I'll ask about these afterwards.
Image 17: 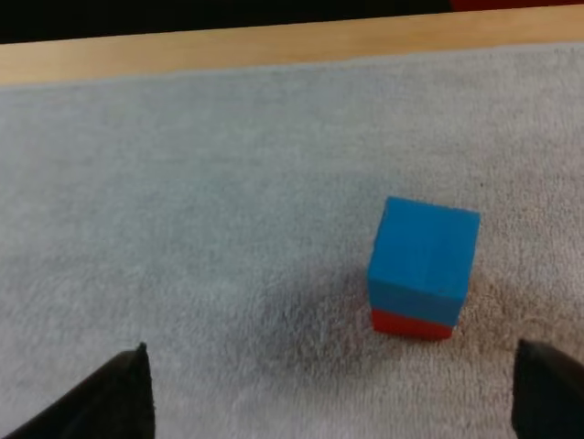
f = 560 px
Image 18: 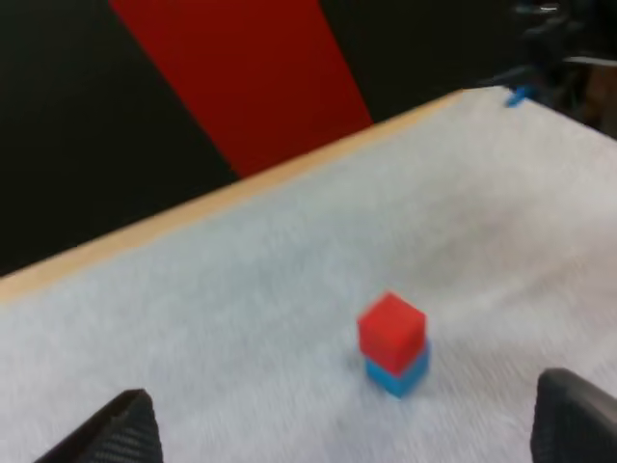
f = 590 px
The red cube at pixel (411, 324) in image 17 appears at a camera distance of 268 millimetres.
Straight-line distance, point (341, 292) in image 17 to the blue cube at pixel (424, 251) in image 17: 87 millimetres.
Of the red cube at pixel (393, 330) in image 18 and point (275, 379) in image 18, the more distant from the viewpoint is point (275, 379) in image 18.
